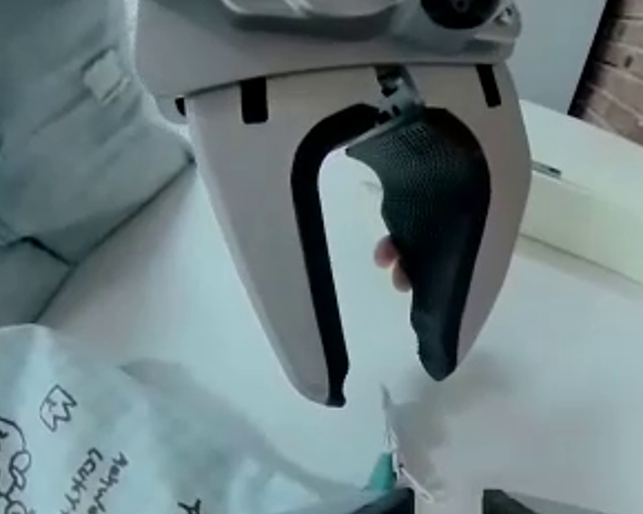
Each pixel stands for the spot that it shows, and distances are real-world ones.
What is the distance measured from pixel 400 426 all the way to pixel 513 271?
15.0cm

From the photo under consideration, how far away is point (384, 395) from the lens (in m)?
0.155

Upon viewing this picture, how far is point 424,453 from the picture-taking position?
129mm

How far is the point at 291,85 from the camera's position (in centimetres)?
10.8

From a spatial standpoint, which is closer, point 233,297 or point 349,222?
point 233,297

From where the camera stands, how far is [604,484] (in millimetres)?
95

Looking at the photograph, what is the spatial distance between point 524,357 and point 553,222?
135mm

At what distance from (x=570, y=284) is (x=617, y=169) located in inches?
5.42

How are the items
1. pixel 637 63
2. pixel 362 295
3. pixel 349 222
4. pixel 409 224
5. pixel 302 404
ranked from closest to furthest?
1. pixel 409 224
2. pixel 302 404
3. pixel 362 295
4. pixel 349 222
5. pixel 637 63

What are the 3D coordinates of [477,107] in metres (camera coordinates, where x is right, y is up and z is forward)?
(0.052, 0.056, 0.110)

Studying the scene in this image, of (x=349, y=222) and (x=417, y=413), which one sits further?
(x=349, y=222)

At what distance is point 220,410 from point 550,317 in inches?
8.02

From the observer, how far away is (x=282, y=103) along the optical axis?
4.26 inches

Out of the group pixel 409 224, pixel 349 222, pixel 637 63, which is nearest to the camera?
pixel 409 224

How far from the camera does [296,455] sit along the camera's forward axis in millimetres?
137

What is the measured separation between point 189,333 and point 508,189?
0.606ft

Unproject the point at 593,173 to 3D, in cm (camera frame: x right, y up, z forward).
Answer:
(21.6, 8.1, 22.0)

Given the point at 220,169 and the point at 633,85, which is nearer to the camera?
the point at 220,169

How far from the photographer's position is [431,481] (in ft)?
0.386

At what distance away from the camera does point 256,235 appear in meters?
0.112

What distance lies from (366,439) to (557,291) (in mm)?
173

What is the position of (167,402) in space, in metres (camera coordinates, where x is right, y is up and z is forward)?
(-0.067, -0.056, 0.136)

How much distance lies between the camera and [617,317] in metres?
0.173
